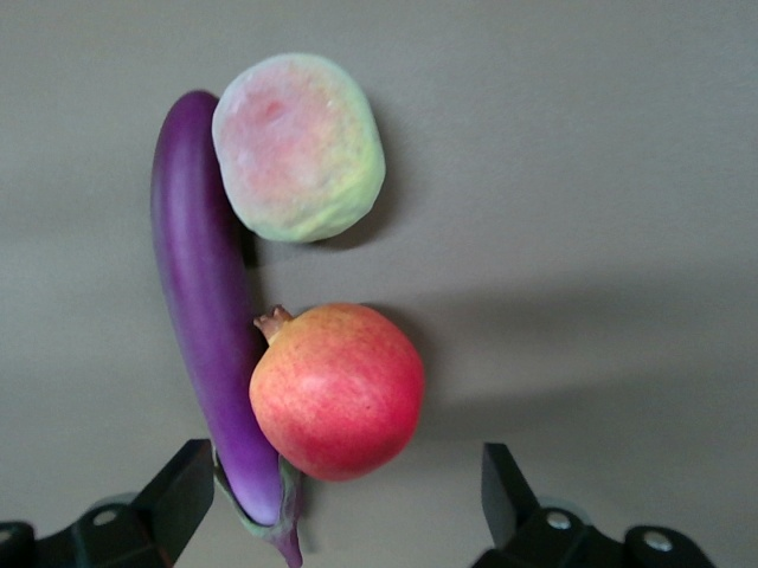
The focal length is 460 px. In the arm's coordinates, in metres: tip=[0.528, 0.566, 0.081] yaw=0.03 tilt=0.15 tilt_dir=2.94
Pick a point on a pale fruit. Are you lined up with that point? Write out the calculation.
Pale fruit: at (299, 148)
Spot straight below the gripper: (360, 433)
Error right in the image ≈ -0.020 m
Error up in the image ≈ 0.111 m
Image right, in the arm's axes = (cos(yaw), sin(yaw)) = (cos(0.03), sin(0.03)) = (1.000, 0.030)
Image up, in the arm's axes = (-sin(yaw), cos(yaw)) = (-0.030, 1.000)
Move = error right * image right + error up * image up = -0.020 * (1.000, 0.030) + 0.111 * (-0.030, 1.000) = (-0.023, 0.110) m
Target = tip + move = (0.528, 0.566) + (-0.023, 0.110) = (0.505, 0.676) m
Distance to move = sqrt((-0.023)^2 + 0.110^2) = 0.112 m
Lined up (within 0.02 m)? 0.112 >= 0.02, so no
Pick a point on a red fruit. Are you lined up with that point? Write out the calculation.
Red fruit: at (338, 392)
Spot straight below the gripper: (360, 433)
Error right in the image ≈ -0.009 m
Error up in the image ≈ 0.016 m
Image right, in the arm's axes = (cos(yaw), sin(yaw)) = (cos(0.03), sin(0.03)) = (1.000, 0.030)
Image up, in the arm's axes = (-sin(yaw), cos(yaw)) = (-0.030, 1.000)
Move = error right * image right + error up * image up = -0.009 * (1.000, 0.030) + 0.016 * (-0.030, 1.000) = (-0.009, 0.016) m
Target = tip + move = (0.528, 0.566) + (-0.009, 0.016) = (0.519, 0.582) m
Distance to move = sqrt((-0.009)^2 + 0.016^2) = 0.018 m
Lined up (within 0.02 m)? 0.018 < 0.02, so yes
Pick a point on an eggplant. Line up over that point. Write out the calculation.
Eggplant: at (203, 308)
Spot straight below the gripper: (360, 433)
Error right in the image ≈ -0.080 m
Error up in the image ≈ 0.046 m
Image right, in the arm's axes = (cos(yaw), sin(yaw)) = (cos(0.03), sin(0.03)) = (1.000, 0.030)
Image up, in the arm's axes = (-sin(yaw), cos(yaw)) = (-0.030, 1.000)
Move = error right * image right + error up * image up = -0.080 * (1.000, 0.030) + 0.046 * (-0.030, 1.000) = (-0.081, 0.044) m
Target = tip + move = (0.528, 0.566) + (-0.081, 0.044) = (0.447, 0.610) m
Distance to move = sqrt((-0.081)^2 + 0.044^2) = 0.092 m
Lined up to begin with (within 0.02 m)? 0.092 >= 0.02, so no
